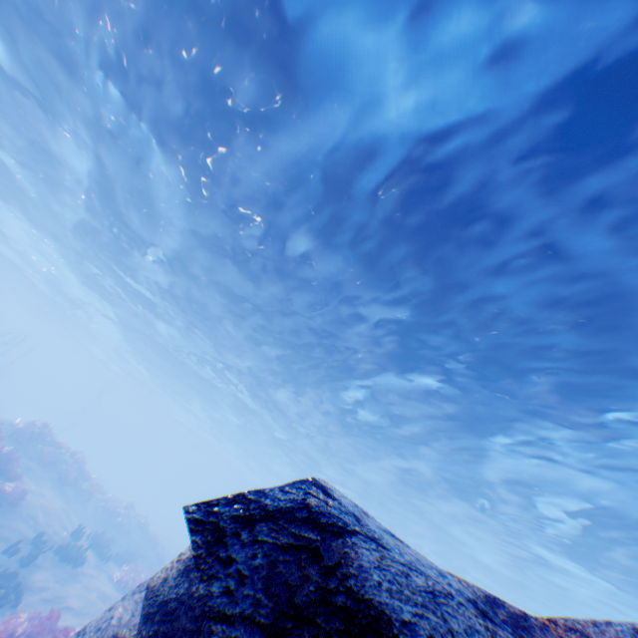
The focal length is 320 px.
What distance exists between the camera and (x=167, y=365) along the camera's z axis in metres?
34.5

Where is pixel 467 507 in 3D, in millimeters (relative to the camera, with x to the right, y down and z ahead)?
(10122, 12917, 21812)

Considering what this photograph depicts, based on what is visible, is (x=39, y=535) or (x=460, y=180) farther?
(x=39, y=535)

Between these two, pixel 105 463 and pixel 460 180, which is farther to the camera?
pixel 105 463

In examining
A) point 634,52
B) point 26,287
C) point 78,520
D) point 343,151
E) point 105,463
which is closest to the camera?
point 634,52

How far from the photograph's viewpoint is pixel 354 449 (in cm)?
2447

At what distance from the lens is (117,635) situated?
3.27 metres

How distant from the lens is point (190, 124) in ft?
33.3

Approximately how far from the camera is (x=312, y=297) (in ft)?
44.3

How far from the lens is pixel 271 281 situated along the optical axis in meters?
14.1

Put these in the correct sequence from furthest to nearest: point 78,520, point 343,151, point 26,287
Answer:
point 26,287 → point 78,520 → point 343,151

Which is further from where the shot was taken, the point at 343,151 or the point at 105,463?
the point at 105,463

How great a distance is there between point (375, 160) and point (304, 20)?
126 inches

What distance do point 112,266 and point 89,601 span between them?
1831 cm

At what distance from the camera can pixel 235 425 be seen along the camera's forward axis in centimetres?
3938

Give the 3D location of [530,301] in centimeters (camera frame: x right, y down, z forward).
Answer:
(586, -48, 882)

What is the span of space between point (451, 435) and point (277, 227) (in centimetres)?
1300

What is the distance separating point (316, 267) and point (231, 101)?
5708 mm

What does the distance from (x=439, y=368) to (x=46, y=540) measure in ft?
60.7

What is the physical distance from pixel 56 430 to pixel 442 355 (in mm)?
81456

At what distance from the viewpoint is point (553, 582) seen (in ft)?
78.7

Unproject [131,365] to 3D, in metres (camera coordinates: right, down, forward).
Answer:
(-26.54, 6.55, 45.06)

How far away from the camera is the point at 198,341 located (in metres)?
24.3
